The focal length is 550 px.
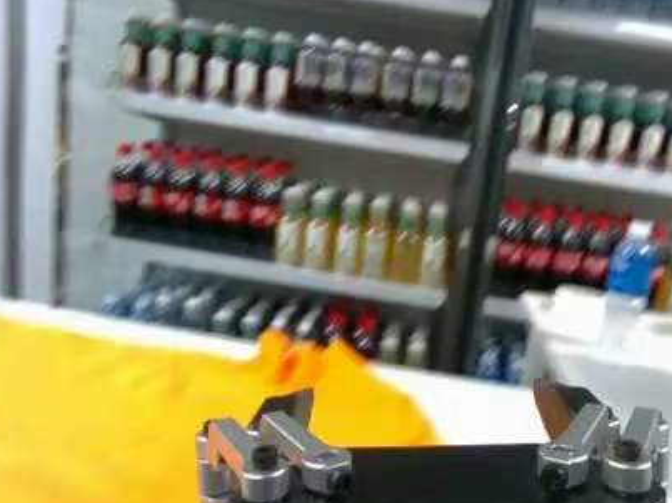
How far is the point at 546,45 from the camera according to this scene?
113.2cm

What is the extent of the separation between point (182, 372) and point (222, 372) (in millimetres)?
29

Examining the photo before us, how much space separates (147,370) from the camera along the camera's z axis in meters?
0.430

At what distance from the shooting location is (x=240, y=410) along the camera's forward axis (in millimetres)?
390

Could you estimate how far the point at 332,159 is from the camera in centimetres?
124.3

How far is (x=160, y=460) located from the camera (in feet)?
1.096

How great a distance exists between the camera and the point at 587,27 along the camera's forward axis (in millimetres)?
1025

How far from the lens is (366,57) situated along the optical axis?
118.0 centimetres

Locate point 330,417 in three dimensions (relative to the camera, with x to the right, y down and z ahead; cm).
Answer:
(-0.3, 11.5, 38.3)

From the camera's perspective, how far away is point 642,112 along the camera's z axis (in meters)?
1.046

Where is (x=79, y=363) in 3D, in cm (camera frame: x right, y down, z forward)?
(-18.9, 8.4, 43.6)

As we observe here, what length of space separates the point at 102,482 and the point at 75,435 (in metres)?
0.052

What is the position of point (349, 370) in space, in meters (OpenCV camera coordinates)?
(0.011, 0.093, 0.430)

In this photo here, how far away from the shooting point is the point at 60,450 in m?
0.340

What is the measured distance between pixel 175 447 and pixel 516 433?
229 millimetres

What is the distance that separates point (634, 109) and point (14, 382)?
1.109 metres
